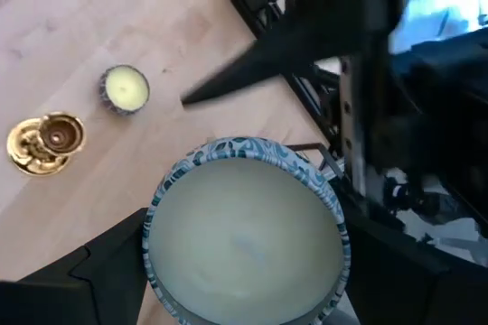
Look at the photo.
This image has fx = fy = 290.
- width of the pale-green tealight: 61 mm
- lens-to-pale-green tealight distance: 371 mm
